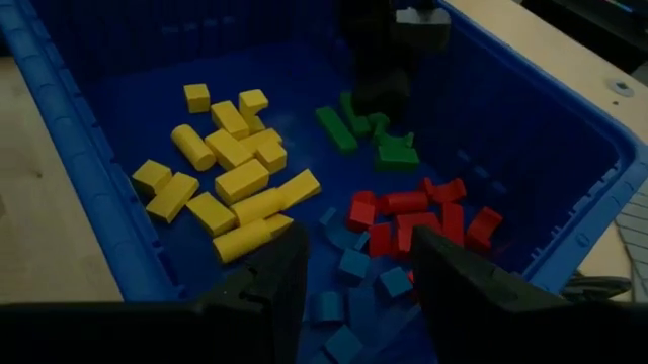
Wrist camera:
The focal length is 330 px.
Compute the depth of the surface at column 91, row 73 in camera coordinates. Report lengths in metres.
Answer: 0.450 metres
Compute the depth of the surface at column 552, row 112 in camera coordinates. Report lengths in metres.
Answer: 0.356 metres
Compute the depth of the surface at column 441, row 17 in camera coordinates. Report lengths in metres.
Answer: 0.361 metres
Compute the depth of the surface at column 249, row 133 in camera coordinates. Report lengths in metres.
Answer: 0.466 metres
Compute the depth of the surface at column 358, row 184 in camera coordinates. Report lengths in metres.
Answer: 0.472 metres
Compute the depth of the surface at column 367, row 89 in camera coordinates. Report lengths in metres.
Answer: 0.351 metres
